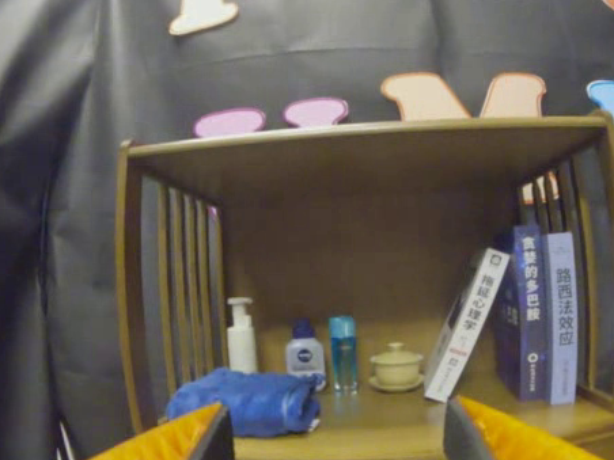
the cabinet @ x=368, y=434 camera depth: 462 millimetres
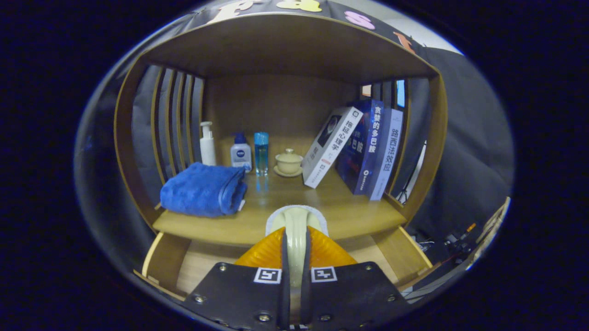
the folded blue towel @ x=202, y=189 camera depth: 233 millimetres
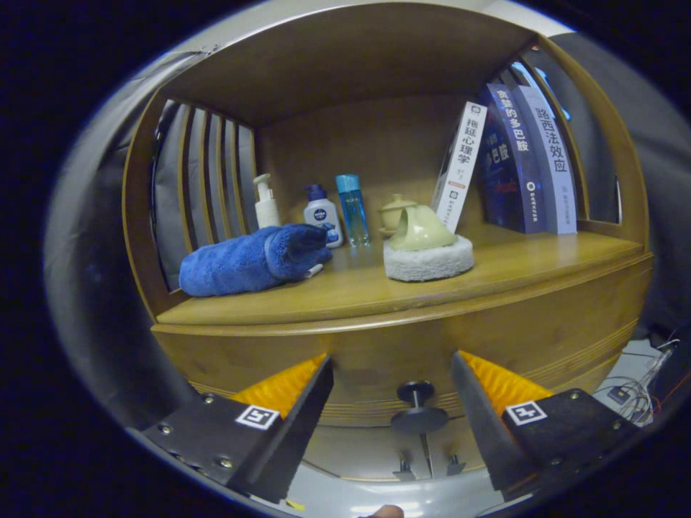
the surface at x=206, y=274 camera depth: 228 millimetres
